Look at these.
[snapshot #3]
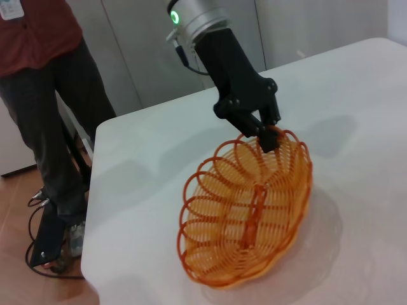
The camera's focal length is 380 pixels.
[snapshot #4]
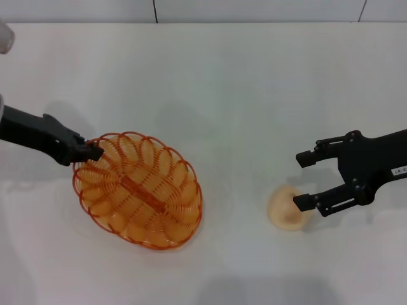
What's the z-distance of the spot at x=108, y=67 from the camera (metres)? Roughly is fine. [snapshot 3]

approx. 2.0 meters

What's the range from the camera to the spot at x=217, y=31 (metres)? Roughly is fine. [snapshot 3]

approx. 0.4 meters

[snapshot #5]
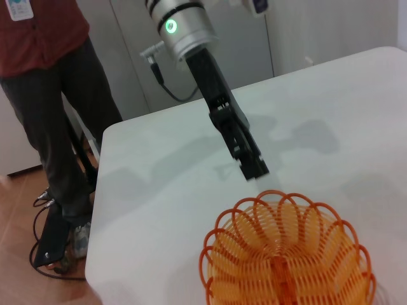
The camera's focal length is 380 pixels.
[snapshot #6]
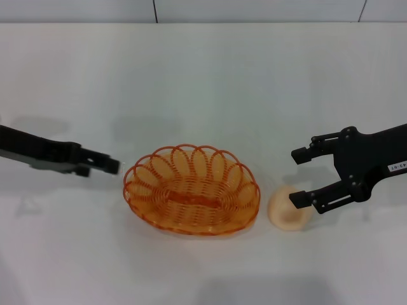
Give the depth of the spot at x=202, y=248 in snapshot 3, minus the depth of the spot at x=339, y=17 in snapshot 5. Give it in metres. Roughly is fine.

-0.8 meters

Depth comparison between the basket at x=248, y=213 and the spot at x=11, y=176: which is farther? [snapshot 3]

the spot at x=11, y=176

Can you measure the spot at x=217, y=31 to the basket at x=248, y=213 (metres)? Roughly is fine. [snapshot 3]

approx. 0.2 meters

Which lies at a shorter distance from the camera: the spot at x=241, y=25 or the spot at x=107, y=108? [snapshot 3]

the spot at x=107, y=108

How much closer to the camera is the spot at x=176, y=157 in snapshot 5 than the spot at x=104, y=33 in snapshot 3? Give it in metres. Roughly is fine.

1.3 meters

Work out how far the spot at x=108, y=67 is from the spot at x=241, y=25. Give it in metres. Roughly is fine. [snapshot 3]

approx. 0.7 meters

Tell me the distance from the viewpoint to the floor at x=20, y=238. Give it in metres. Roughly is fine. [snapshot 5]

approx. 1.8 meters

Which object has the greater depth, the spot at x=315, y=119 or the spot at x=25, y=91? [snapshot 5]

the spot at x=25, y=91

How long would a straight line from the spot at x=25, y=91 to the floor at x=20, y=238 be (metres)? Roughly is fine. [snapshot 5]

approx. 0.8 meters

